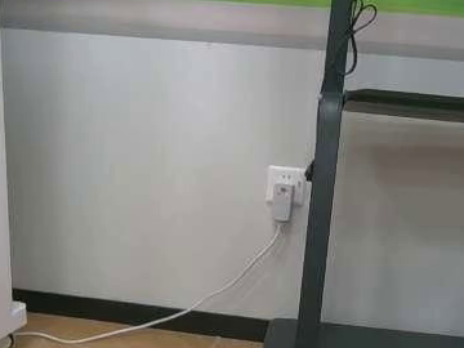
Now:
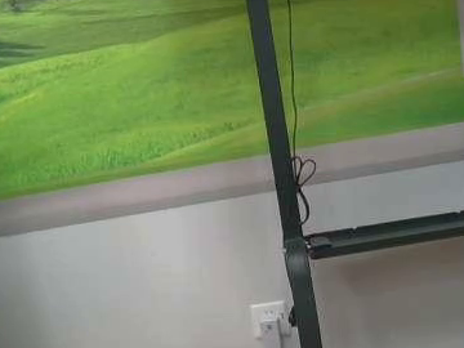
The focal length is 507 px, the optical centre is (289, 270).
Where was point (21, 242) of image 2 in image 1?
[56, 41]
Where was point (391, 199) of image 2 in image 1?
[443, 89]
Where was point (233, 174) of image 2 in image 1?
[288, 21]
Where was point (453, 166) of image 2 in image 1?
out of view
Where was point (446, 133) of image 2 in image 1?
out of view
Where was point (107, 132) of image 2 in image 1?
out of view
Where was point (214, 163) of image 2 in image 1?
[271, 3]
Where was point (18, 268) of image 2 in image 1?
[47, 68]
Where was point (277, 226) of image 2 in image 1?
[319, 88]
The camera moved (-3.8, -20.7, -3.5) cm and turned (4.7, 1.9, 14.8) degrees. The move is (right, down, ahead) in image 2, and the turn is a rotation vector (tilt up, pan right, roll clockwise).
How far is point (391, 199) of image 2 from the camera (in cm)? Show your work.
Match in image 1: (443, 89)
Lens distortion: small
With the camera's turn undone = (443, 89) rotated by (-4.7, -1.9, -14.8) degrees = (377, 106)
Disparity in y = 106 - 199 = -93 px
Pixels from centre = 106 - 270 = -164 px
Depth = (focal length × move down - pixels from centre × move ahead) / disparity = (507 × (-20.7) - (-164) × (-3.5)) / (-93) = (-10494.9 - 574) / (-93) = -11068.9 / (-93) = 119.0 cm
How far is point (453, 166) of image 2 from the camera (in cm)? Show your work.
Match in image 1: out of view, so can't triangulate
Depth by eye ≈ 116.0 cm
